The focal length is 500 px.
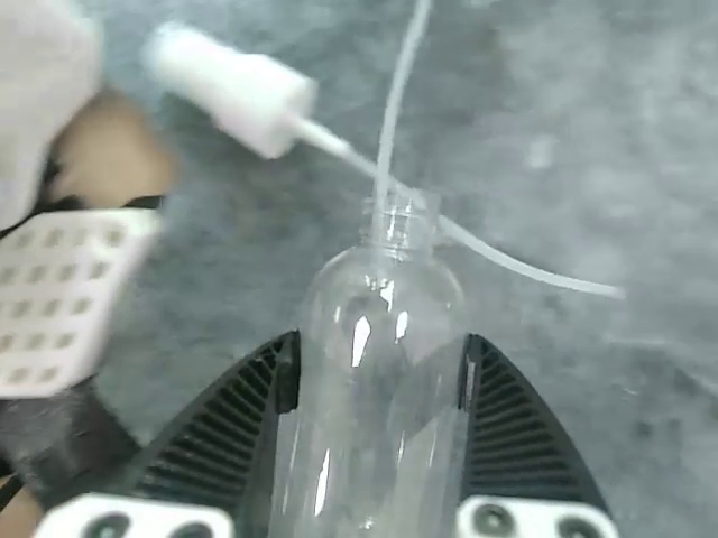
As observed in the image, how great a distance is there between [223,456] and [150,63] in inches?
4.73

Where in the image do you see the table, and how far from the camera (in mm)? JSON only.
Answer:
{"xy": [562, 136], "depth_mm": 148}

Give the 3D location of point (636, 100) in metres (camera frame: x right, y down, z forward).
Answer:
(0.077, -0.049, 0.146)

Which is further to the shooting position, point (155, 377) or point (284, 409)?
point (155, 377)

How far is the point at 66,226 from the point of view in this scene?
0.468 feet

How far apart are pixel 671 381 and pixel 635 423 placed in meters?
0.02

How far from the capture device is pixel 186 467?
0.287 feet

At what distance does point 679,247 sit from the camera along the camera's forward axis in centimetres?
15.0

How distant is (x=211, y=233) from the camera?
0.516 feet

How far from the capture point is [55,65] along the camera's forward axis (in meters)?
0.12

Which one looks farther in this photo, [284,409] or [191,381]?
[191,381]

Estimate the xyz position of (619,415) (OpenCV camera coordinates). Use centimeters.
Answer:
(7.7, 4.5, 15.6)

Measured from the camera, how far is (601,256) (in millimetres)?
151

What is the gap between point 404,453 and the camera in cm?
14.4

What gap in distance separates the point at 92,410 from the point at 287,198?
9.3cm

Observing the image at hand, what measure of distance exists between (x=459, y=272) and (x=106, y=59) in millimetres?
125

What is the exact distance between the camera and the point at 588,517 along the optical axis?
77 mm

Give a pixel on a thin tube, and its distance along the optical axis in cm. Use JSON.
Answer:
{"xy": [390, 123], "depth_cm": 15.0}

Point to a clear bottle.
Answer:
[377, 370]
